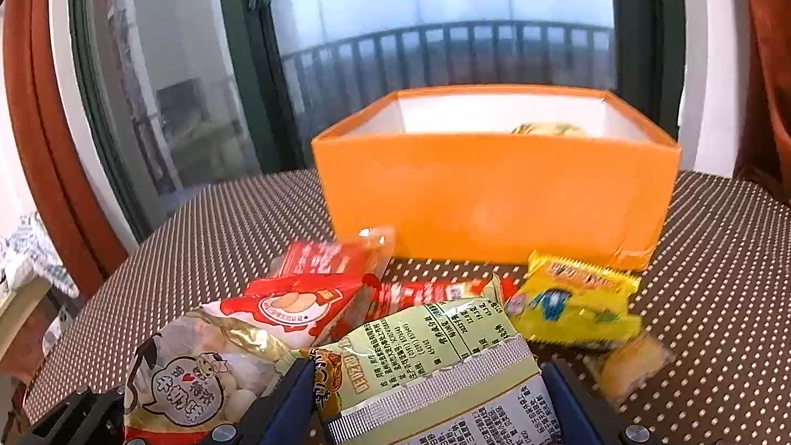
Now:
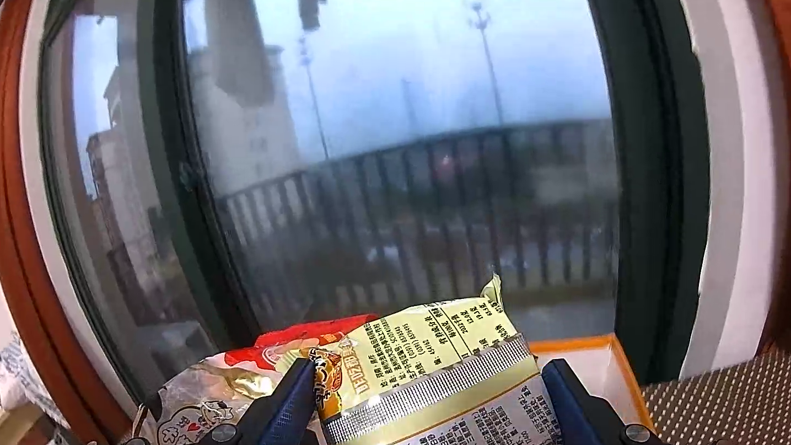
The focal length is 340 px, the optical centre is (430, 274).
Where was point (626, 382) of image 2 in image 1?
[616, 109]
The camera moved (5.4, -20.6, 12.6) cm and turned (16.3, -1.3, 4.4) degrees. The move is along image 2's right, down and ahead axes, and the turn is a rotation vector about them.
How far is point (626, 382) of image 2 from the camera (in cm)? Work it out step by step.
Same point in image 1: (616, 109)
Lens distortion: too large to triangulate
Estimated depth ≈ 24.0 cm
